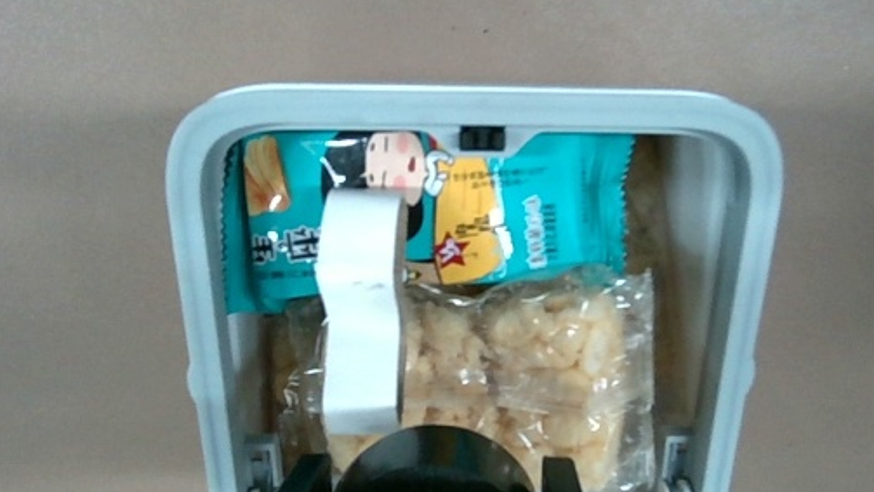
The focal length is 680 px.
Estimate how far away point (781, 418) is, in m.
0.325
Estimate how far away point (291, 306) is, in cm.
17.7
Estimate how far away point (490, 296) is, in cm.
18.1
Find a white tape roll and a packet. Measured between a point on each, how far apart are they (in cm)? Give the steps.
White tape roll: pixel (360, 258), depth: about 16.2 cm
Packet: pixel (537, 211), depth: about 17.3 cm
Difference in the image plane: about 4.5 cm
Depth difference = 17.3 - 16.2 = 1.1 cm
Total distance = sqrt(difference in the image plane^2 + depth difference^2) = sqrt(4.5^2 + 1.1^2) = 4.6 cm
